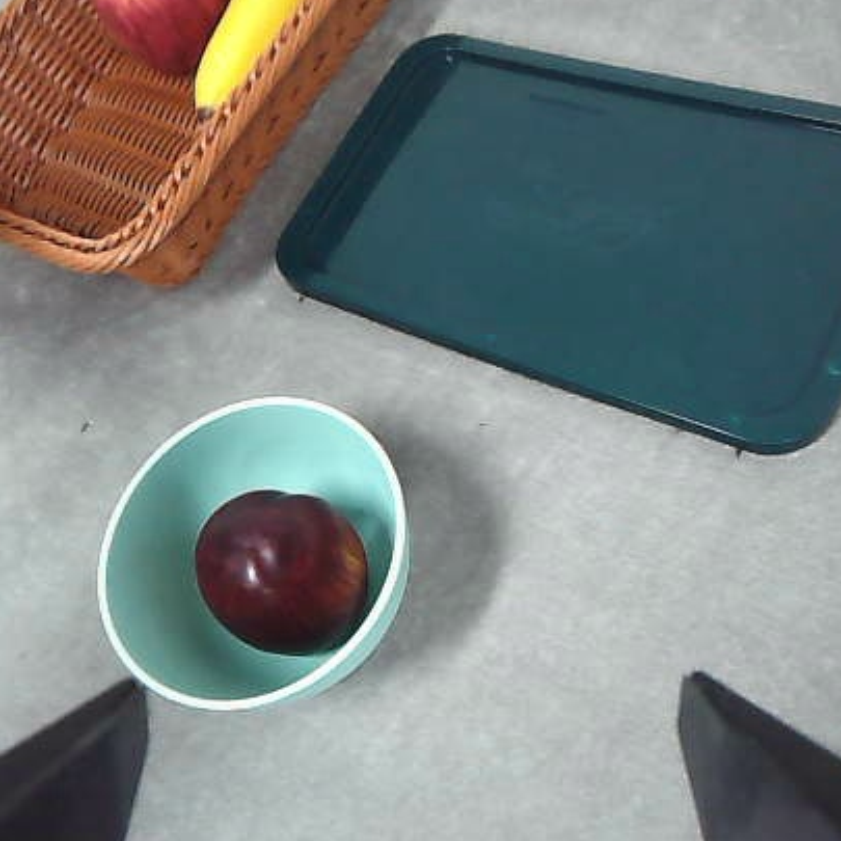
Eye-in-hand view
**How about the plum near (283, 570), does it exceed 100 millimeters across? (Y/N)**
N

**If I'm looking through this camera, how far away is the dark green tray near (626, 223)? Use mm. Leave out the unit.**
414

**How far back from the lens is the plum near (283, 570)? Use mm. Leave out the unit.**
326

